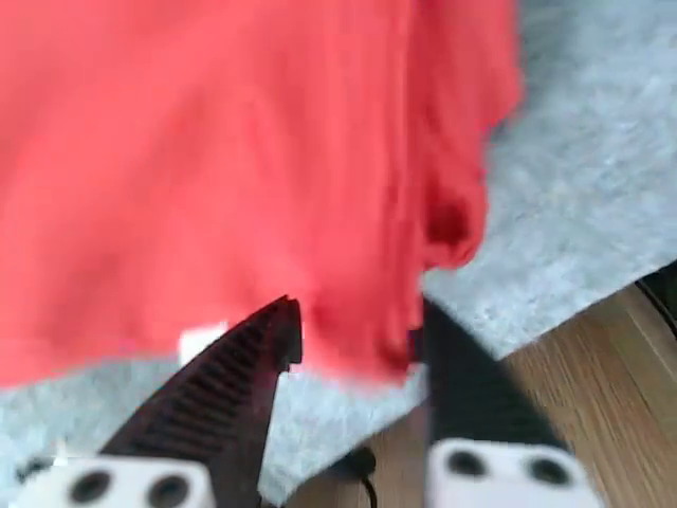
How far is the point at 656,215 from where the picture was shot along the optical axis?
0.387 ft

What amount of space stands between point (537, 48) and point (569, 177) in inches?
1.26

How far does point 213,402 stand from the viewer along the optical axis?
93mm

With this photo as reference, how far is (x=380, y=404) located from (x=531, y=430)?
9.0 cm

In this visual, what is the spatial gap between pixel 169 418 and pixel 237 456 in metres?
0.014

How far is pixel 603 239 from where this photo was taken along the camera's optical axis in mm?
124

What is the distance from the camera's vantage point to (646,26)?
0.321 ft

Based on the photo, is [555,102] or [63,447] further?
[63,447]

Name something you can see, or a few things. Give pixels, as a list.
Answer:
- red shirt (213, 159)
- wooden floor (603, 370)

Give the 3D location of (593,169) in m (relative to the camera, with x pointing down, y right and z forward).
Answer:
(-0.018, 0.062, 0.115)

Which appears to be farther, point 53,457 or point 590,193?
point 53,457

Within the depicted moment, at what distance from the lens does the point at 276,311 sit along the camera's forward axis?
12.2cm

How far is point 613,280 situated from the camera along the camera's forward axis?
5.10 inches

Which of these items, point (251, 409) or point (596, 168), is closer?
point (251, 409)

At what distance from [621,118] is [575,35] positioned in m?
0.022

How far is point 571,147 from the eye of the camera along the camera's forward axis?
11.3 cm

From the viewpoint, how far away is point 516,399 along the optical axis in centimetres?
9.2

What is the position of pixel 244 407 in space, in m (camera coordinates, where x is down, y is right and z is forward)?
(0.031, -0.017, 0.093)
